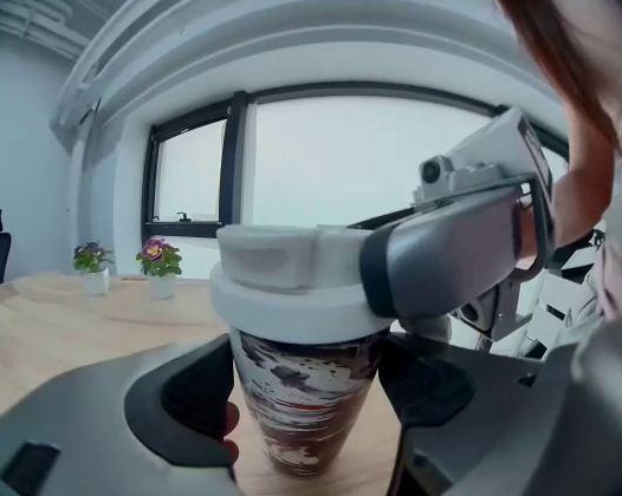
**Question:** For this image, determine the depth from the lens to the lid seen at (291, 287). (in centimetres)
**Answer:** 8.0 centimetres

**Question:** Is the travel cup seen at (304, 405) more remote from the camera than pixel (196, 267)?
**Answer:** no

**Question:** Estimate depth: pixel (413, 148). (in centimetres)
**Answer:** 84.2 centimetres

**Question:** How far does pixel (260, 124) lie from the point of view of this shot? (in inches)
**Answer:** 38.5 inches

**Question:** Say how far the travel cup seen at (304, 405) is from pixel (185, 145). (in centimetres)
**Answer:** 162.4 centimetres

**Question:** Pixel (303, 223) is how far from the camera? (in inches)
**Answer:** 39.7 inches

